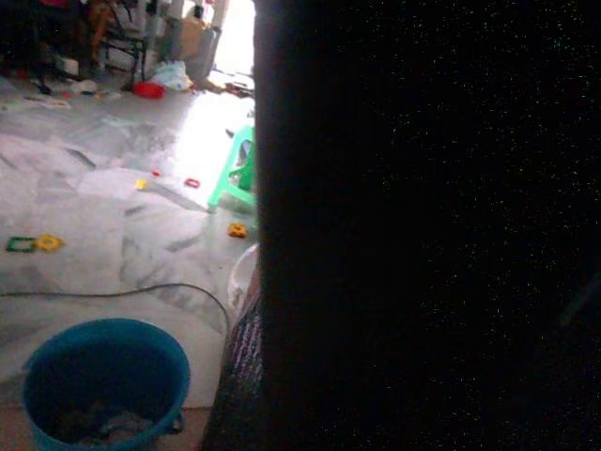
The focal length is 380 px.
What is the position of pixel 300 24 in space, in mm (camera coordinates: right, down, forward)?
(0, -23, 45)

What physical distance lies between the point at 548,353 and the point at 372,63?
50mm

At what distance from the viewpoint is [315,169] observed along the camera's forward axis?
5.0cm

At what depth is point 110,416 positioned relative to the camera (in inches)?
31.39

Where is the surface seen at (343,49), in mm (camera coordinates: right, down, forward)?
(5, -21, 45)

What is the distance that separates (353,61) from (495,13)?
0.058 feet

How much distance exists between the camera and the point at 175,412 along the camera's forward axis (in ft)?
1.99

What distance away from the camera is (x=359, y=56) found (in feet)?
0.15

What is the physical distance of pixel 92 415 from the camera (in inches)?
30.94

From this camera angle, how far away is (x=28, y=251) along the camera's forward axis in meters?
1.13

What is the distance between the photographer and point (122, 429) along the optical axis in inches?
30.93

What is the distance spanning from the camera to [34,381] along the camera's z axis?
641mm

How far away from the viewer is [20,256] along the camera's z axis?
1102mm

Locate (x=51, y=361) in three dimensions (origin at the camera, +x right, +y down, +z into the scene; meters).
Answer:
(-0.445, 0.245, 0.682)
